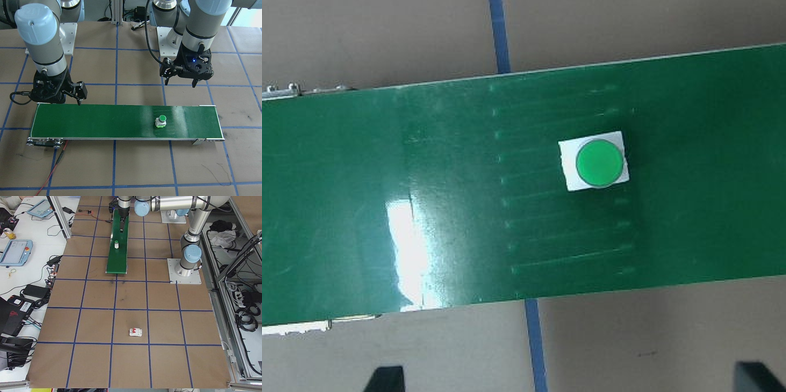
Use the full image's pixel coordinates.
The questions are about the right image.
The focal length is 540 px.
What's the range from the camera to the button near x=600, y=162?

327 millimetres.

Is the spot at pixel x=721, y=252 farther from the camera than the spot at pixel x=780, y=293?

No.

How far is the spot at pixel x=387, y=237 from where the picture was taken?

359 millimetres.

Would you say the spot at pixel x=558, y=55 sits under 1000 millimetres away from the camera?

Yes.

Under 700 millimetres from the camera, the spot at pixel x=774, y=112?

Yes.

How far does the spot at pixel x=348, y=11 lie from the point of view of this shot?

410 millimetres.

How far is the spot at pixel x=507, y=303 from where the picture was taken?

428 millimetres.

